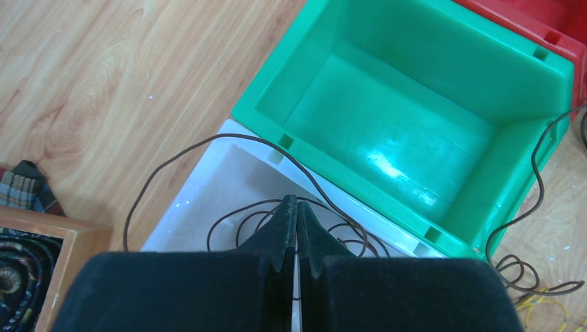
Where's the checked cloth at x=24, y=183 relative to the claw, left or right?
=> Left.
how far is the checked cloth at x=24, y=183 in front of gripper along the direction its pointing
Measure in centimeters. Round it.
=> 6 centimeters.
